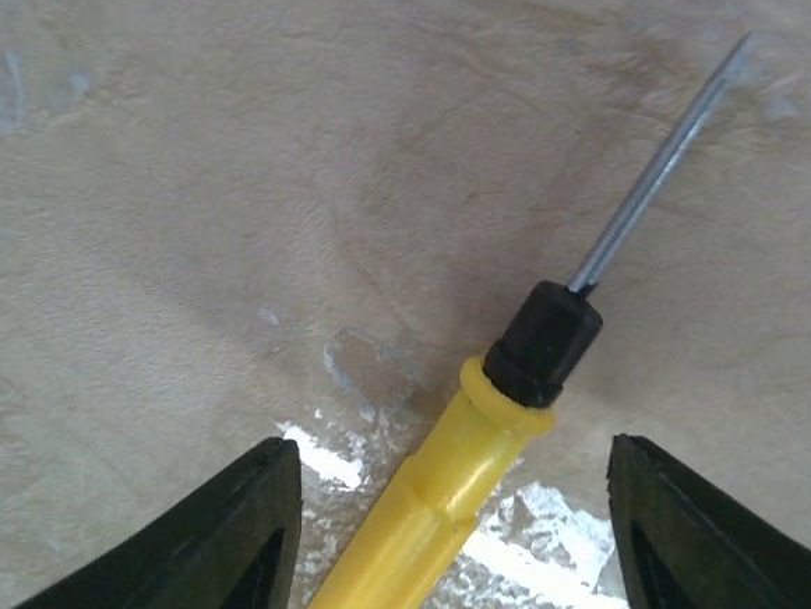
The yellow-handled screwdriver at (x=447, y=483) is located 0.4 centimetres from the end effector's fingertips.
